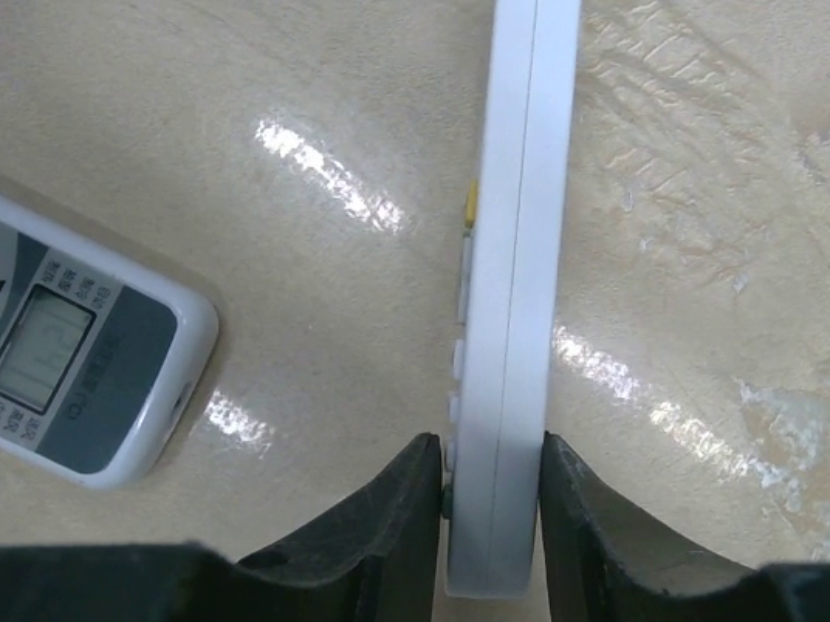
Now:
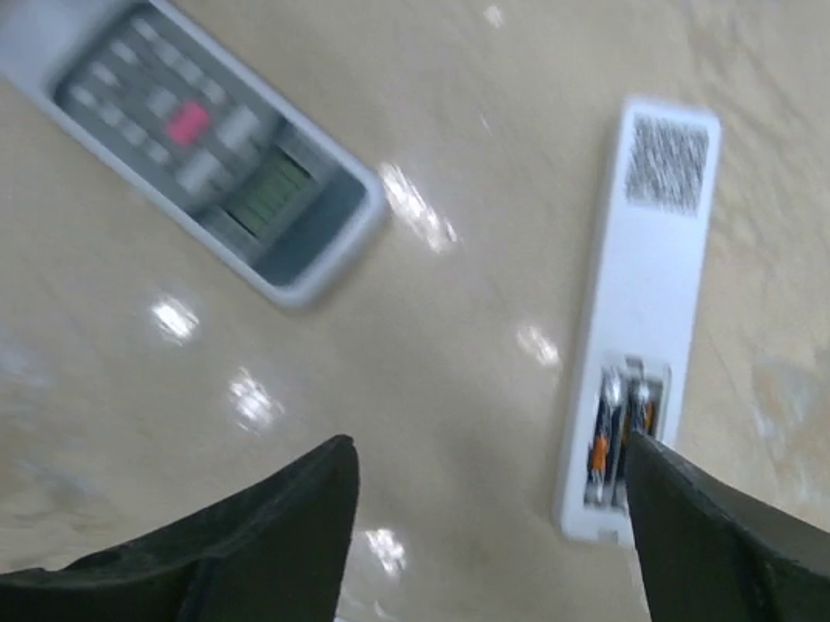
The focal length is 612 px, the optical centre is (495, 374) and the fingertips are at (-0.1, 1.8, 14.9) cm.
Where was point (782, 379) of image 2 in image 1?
[781, 412]
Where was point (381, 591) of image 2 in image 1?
out of view
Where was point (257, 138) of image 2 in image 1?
out of view
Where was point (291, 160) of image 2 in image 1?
[56, 294]
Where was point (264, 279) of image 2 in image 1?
[63, 462]
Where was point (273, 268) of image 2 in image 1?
[71, 445]
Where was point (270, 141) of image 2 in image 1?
[16, 273]
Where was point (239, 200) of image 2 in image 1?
[1, 364]
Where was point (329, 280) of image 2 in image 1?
[156, 439]
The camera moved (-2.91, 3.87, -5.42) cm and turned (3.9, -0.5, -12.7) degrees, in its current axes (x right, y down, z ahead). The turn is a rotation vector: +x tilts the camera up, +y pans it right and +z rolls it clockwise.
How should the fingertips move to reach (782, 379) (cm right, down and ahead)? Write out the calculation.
In image 1: (781, 412)
Lens distortion: small
Corrected for the turn = (781, 412) rotated by (-3.9, 0.5, 12.7) degrees = (770, 518)
Parallax in y = 518 - 379 = 139 px
Pixels from centre = 518 - 374 = 144 px
Depth = (focal length × move down - pixels from centre × move ahead) / parallax = (612 × 3.87 - 144 × (-5.42)) / 139 = (2368.44 - (-780.48)) / 139 = 3148.92 / 139 = 22.7 cm
Right of the camera ≈ 10.8 cm
Down from the camera ≈ 0.2 cm
From the fingertips = (right, down, depth) - fingertips = (10.8, 0.2, 22.7) - (-0.1, 1.8, 14.9) = (10.9, -1.6, 7.8) cm
Between the fingers? no
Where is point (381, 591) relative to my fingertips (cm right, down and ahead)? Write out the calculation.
In image 1: out of view, so can't triangulate
Depth ≈ 21.5 cm
Right of the camera = (x - centre x) × depth / focal length = (381 - 495) × 21.5 / 612 = -4.0 cm
Down from the camera = (y - centre y) × depth / focal length = (591 - 374) × 21.5 / 612 = 7.6 cm
From the fingertips = (right, down, depth) - fingertips = (-4.0, 7.6, 21.5) - (-0.1, 1.8, 14.9) = (-3.9, 5.8, 6.6) cm
Between the fingers? no
